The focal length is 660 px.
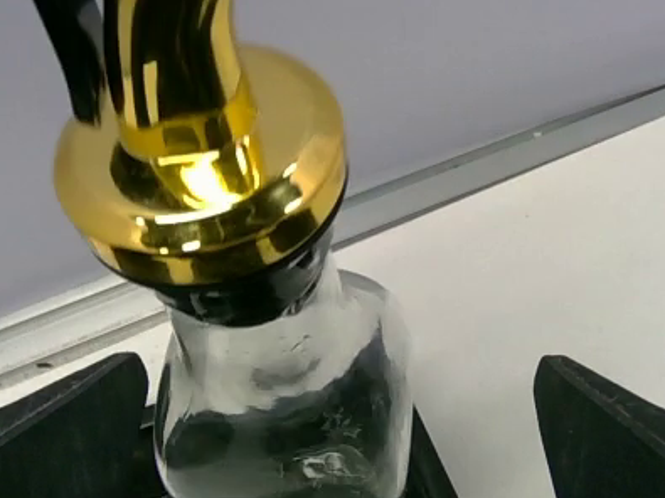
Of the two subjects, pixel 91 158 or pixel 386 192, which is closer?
pixel 91 158

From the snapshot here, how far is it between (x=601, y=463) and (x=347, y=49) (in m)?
0.263

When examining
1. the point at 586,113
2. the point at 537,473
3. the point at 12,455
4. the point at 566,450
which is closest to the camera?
the point at 12,455

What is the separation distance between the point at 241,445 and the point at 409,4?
0.839 ft

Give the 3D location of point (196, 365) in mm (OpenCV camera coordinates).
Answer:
(-22, 19, 109)

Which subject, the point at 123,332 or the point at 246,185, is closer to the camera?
the point at 246,185

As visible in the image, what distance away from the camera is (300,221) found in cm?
7.6

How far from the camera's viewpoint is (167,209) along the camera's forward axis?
0.239 feet

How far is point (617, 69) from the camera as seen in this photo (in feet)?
1.400

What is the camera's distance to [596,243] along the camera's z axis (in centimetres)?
37.1

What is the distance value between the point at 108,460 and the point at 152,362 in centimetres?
23.1

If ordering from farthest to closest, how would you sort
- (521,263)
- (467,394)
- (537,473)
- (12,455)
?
(521,263), (467,394), (537,473), (12,455)

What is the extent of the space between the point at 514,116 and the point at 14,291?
0.314 m

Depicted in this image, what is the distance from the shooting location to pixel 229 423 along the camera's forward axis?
0.400 feet

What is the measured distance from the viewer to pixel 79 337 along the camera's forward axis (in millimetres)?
370

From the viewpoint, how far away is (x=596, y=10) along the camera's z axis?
377 mm

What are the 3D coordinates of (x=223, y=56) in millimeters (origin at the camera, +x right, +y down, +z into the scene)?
(-11, -19, 66)

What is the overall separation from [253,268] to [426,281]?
0.296 m

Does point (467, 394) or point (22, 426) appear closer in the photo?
point (22, 426)

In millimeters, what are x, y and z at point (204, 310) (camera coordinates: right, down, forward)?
(-16, 8, 86)

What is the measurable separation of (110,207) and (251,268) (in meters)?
0.017

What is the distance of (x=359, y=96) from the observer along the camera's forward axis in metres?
0.356

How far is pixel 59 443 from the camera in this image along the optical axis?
110 millimetres
